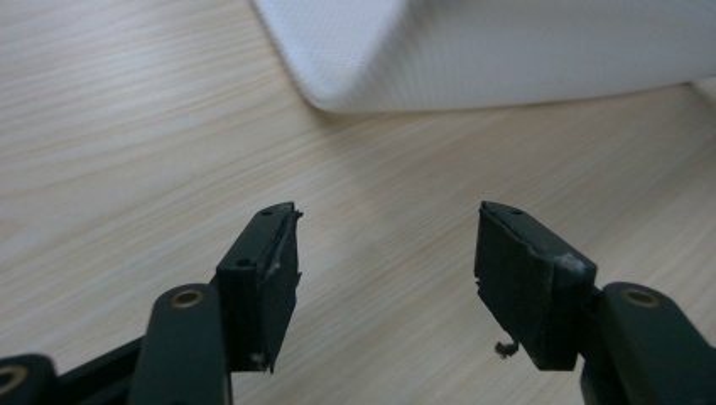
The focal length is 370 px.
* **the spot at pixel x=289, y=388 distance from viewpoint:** 13.2 cm.
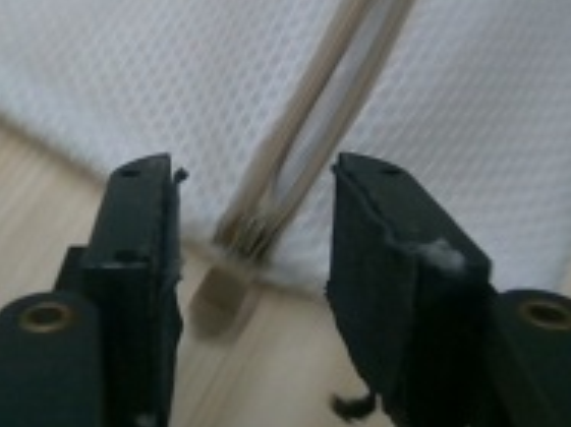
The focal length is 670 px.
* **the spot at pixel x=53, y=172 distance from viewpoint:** 15.6 cm.
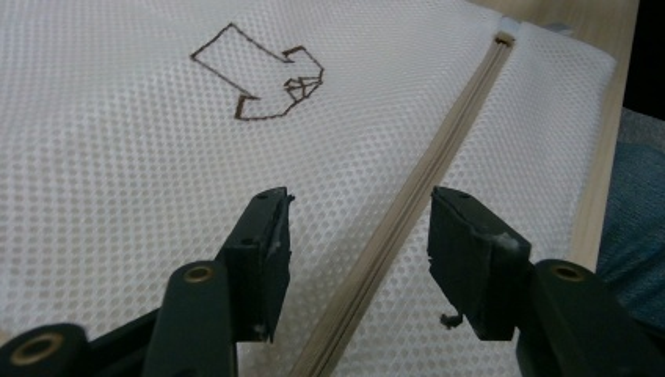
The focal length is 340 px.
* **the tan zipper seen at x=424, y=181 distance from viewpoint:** 15.8 cm.
